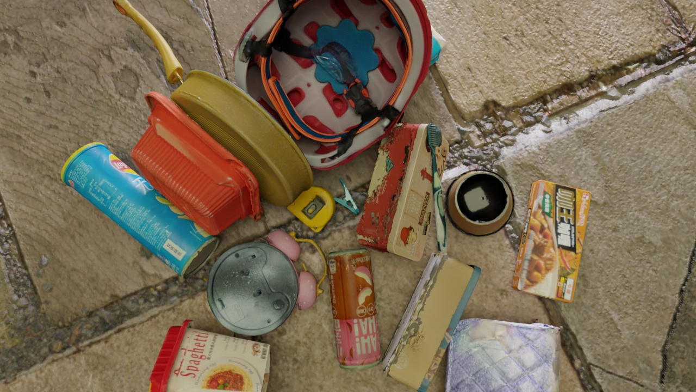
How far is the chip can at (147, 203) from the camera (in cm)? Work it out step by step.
Edge pixels: (72, 154), (205, 261)
Real size across the view ≈ 22.7 cm
Size in pixels = √((205 − 72)² + (261 − 154)²) = 171 px
Focal length ≈ 500 px
Distance = focal length × real size / size in pixels = 500 × 22.7 / 171 = 66.4 cm
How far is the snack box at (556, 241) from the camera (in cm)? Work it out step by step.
Edge pixels: (561, 184), (541, 296)
Real size across the view ≈ 15.4 cm
Size in pixels = √((561 − 541)² + (296 − 184)²) = 114 px
Distance = focal length × real size / size in pixels = 500 × 15.4 / 114 = 67.5 cm
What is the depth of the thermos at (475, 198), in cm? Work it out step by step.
Edge pixels: (445, 201), (513, 201)
Real size across the view ≈ 8.7 cm
Size in pixels = 513 − 445 = 68 px
Distance = focal length × real size / size in pixels = 500 × 8.7 / 68 = 64.0 cm
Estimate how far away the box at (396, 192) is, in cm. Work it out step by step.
Edge pixels: (424, 123), (388, 252)
Real size across the view ≈ 17.4 cm
Size in pixels = √((424 − 388)² + (252 − 123)²) = 134 px
Distance = focal length × real size / size in pixels = 500 × 17.4 / 134 = 64.9 cm
